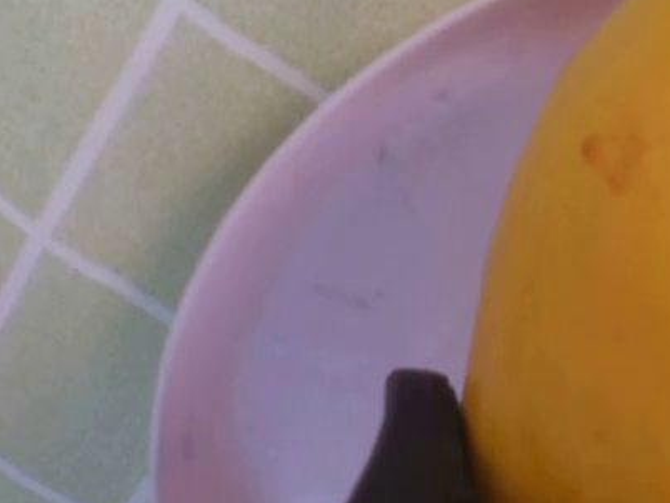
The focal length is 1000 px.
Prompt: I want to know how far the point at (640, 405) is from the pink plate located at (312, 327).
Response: About 9.7 cm apart.

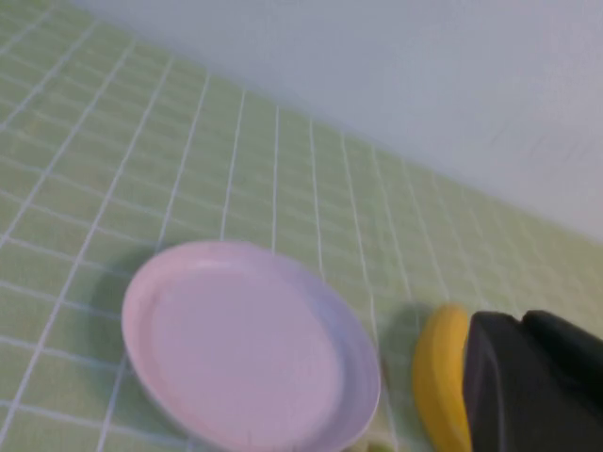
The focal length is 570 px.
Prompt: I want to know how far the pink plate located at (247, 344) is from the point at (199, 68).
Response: About 41.7 cm apart.

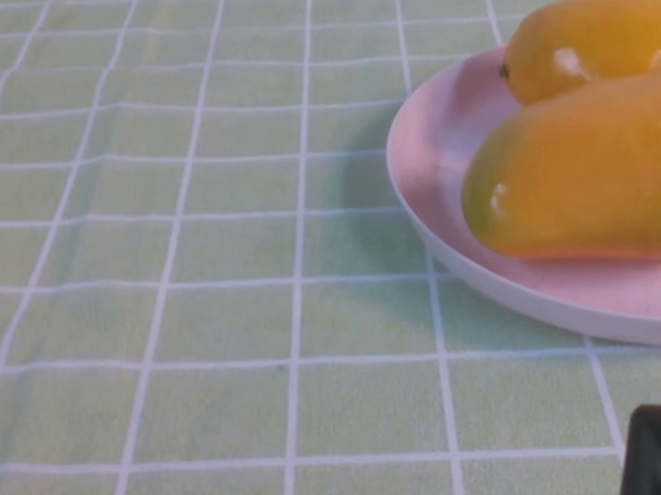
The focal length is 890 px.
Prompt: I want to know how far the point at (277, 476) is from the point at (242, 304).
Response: About 7.4 cm apart.

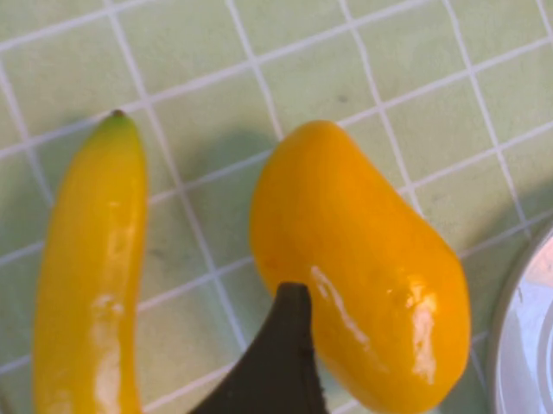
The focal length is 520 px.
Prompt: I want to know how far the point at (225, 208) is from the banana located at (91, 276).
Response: About 6.4 cm apart.

